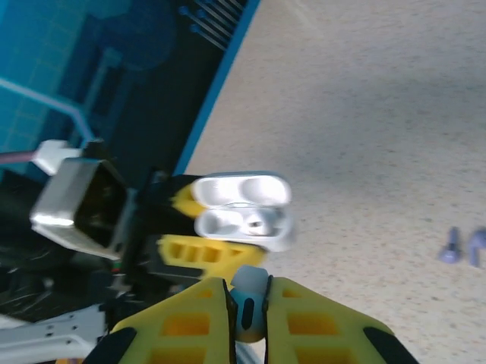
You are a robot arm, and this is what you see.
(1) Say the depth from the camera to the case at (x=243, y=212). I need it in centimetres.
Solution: 17.4
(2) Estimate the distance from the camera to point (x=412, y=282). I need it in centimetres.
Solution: 29.1
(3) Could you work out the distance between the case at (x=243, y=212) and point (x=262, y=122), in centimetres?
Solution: 39.8
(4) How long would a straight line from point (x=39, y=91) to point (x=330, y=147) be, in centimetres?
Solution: 56.4
